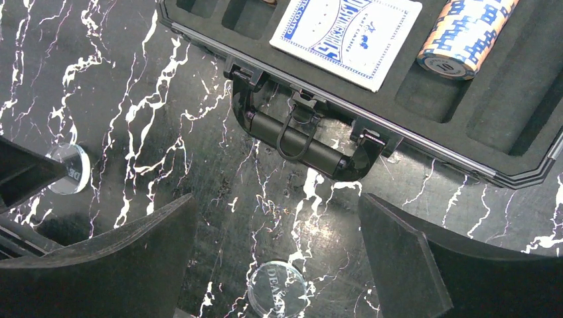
- claw tip to the blue deck at 344,34 distance: 14 cm
- the case handle at 299,136 forward distance from tips along the tool axis: 10 cm
- the case handle at 299,136 left-right relation to gripper: right
